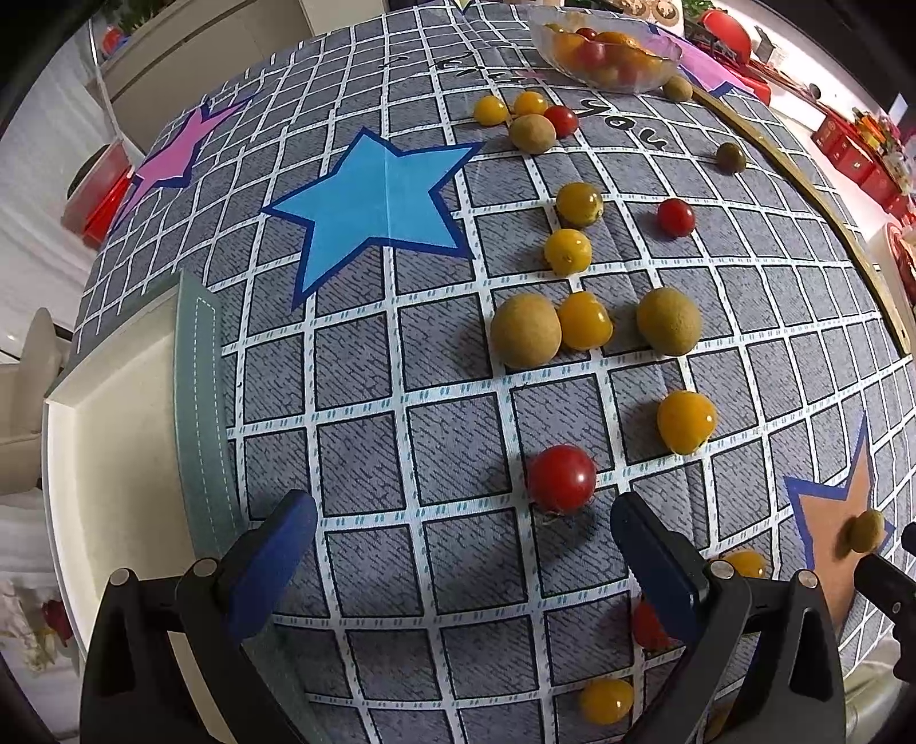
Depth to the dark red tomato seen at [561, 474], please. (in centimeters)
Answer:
10.5 centimeters
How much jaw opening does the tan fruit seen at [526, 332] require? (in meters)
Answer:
0.024 meters
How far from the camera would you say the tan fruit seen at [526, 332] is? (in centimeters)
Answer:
11.4 centimeters
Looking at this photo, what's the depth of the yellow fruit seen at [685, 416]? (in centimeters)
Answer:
10.7 centimeters
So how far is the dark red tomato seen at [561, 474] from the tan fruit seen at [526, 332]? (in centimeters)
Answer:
4.7 centimeters
